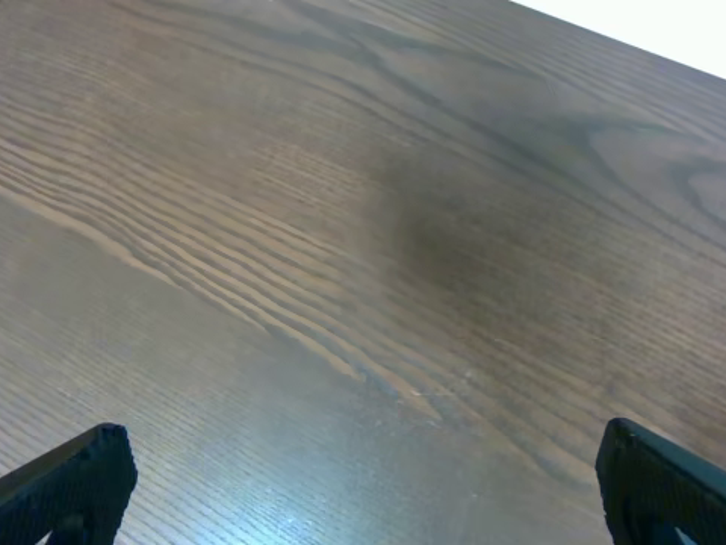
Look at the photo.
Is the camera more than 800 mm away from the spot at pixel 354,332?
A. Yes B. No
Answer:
B
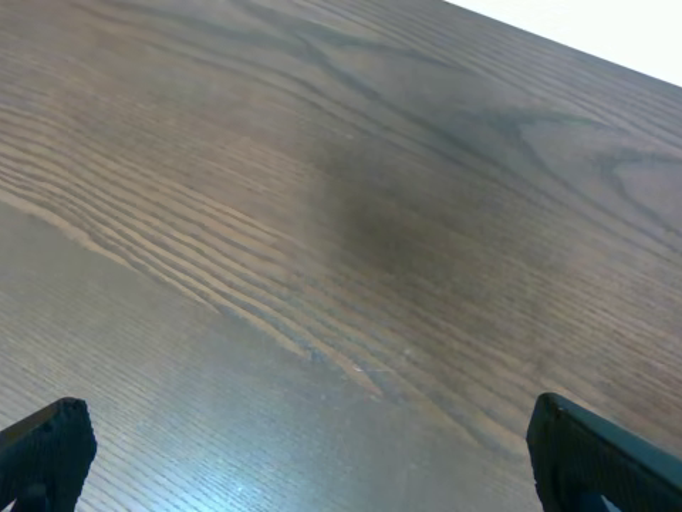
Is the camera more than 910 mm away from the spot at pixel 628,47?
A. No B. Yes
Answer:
A
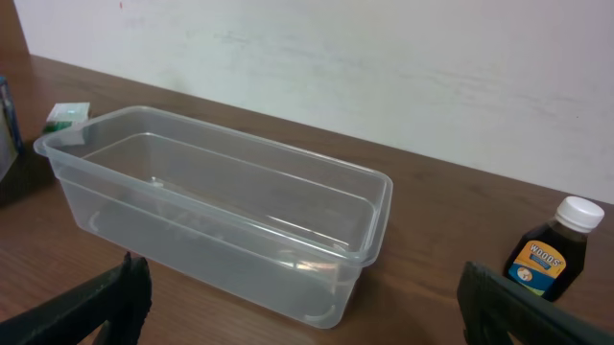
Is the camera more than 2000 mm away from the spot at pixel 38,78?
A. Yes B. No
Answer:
B
